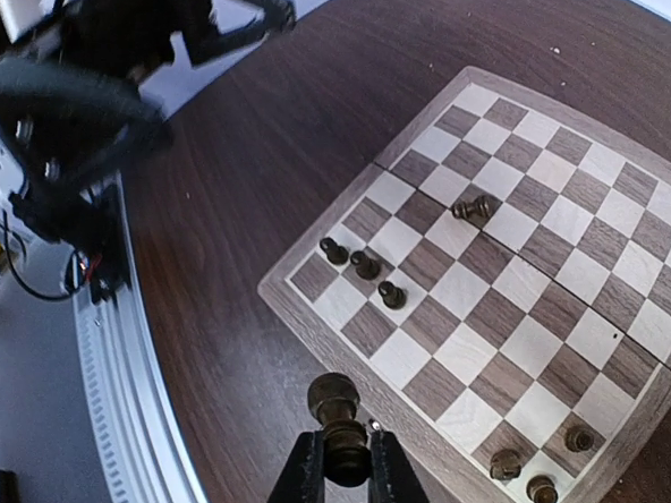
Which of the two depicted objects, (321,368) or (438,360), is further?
(321,368)

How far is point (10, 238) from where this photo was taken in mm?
566

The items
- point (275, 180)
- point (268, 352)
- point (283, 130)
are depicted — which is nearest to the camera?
point (268, 352)

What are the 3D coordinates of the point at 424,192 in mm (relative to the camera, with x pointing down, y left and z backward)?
(-45, -68, -286)

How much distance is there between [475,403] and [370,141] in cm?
25.6

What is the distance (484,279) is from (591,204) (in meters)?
0.098

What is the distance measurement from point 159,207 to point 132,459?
0.300 meters

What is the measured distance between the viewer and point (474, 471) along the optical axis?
19.4cm

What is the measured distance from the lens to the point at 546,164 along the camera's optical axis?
0.256 metres

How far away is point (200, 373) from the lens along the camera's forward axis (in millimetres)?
325

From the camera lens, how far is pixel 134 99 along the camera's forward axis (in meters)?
0.100

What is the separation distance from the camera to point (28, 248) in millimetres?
588

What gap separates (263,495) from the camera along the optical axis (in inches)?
10.11

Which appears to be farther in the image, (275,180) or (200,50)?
(275,180)

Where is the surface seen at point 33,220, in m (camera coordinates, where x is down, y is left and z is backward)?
(-0.034, 0.350, -0.350)

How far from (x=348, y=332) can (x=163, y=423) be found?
0.209 meters

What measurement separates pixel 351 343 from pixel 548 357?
0.131 meters

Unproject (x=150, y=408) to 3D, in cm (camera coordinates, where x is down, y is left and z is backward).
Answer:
(15.5, 18.3, -32.9)

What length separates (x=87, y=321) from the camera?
0.419 m

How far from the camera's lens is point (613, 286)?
0.666 feet

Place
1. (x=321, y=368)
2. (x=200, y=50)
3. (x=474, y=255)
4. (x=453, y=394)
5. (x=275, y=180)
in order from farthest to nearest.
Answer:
1. (x=275, y=180)
2. (x=321, y=368)
3. (x=474, y=255)
4. (x=453, y=394)
5. (x=200, y=50)

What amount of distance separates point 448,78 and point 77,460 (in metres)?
0.598

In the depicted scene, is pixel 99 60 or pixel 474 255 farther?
pixel 474 255
